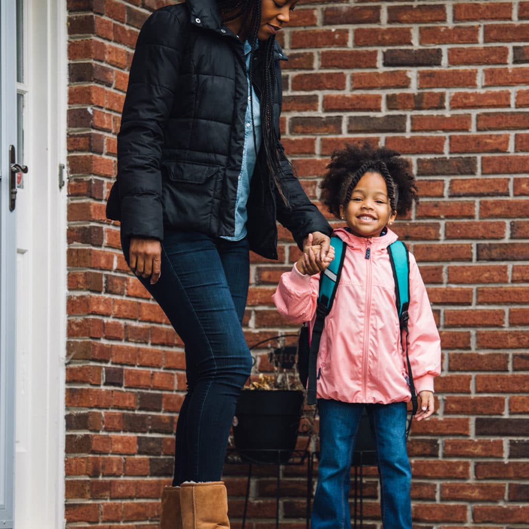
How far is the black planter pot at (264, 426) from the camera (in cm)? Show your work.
Endpoints: (269, 389), (269, 463)
Physical size ≈ 30.8 cm
Apparent size = 463 - 389 = 74 px
Focal length ≈ 1680 px
Distance from the camera = focal length × physical size / apparent size = 1680 × 30.8 / 74 = 699.2 cm
